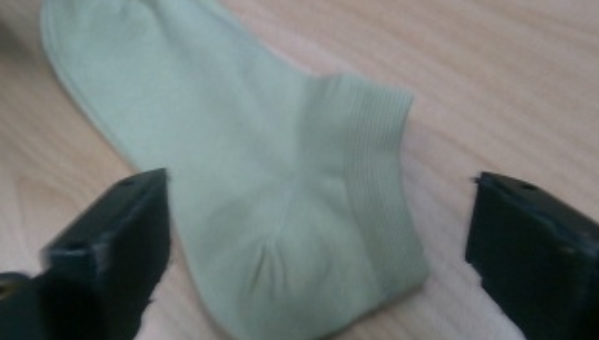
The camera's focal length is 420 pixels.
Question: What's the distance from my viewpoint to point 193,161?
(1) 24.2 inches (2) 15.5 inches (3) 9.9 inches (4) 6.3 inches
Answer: 4

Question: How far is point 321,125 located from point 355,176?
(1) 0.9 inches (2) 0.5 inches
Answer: 1

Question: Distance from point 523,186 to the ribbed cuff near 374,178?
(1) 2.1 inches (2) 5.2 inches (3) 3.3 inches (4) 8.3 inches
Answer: 1

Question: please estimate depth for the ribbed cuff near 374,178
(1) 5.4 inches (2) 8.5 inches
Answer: 1

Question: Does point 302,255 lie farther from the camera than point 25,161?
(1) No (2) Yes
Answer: 1

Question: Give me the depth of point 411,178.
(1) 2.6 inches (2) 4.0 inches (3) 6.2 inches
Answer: 3

